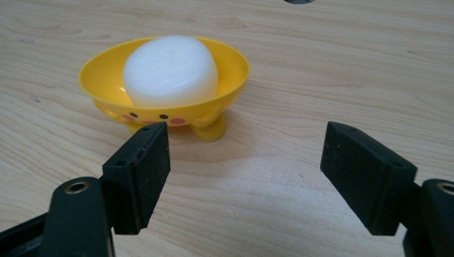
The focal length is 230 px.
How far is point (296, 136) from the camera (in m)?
0.19
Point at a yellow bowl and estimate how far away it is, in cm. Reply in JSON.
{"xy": [200, 115], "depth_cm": 15.3}
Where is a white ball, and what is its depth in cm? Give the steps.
Pixel: (169, 71)
Edges: (123, 71), (216, 71)
Apparent size = 216 - 123 = 93 px
True size ≈ 6.4 cm
Distance from the camera = focal length · true size / apparent size = 230 · 6.4 / 93 = 15.8 cm
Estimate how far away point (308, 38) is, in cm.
26.0
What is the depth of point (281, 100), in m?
0.21
